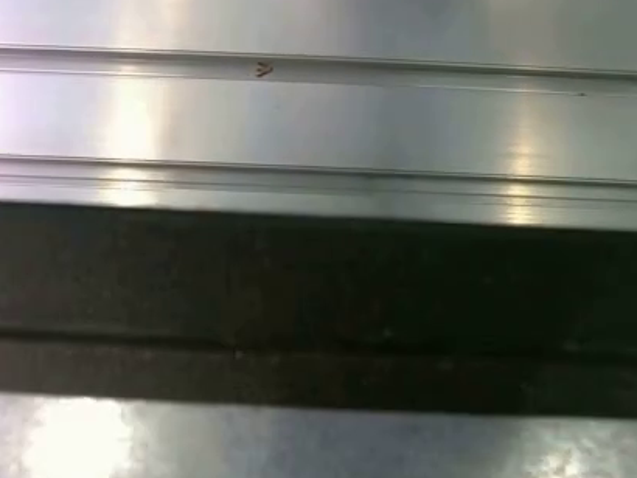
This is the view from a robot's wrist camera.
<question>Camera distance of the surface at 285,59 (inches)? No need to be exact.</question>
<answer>About 9 in.</answer>
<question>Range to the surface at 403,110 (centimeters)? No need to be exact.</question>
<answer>About 23 cm.</answer>
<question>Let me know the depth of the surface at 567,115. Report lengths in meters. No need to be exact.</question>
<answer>About 0.23 m.</answer>
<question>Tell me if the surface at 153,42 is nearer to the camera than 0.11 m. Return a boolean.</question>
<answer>False</answer>
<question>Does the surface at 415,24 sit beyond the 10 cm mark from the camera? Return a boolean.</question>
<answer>True</answer>
